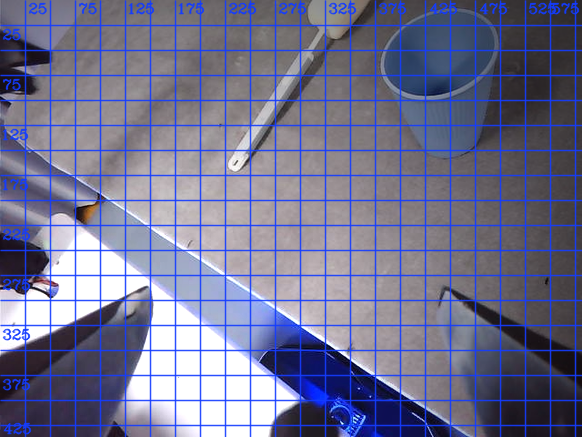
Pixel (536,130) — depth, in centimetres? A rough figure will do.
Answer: 36
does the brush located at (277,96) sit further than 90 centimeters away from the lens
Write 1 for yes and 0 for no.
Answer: 0
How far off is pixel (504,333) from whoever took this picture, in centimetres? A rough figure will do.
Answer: 10
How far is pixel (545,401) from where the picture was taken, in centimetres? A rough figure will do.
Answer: 9
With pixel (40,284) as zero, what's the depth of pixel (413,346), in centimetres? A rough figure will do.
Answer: -18
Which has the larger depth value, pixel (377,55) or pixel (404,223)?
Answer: pixel (377,55)
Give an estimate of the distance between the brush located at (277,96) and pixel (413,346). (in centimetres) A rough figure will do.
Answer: 32
